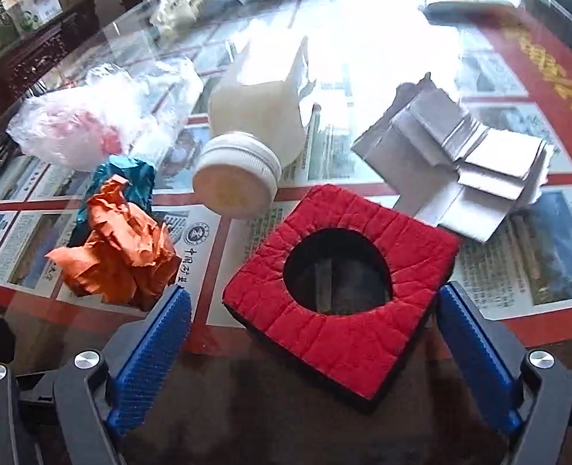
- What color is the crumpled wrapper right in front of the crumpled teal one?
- Orange
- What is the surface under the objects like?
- It is a shiny surface with a printed pattern of pale, blue and red areas and a dark brown edge.
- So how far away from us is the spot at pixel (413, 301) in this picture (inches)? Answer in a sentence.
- Seen from the camera, the spot at pixel (413, 301) lies at a depth of 4.4 inches.
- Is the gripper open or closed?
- It is open.
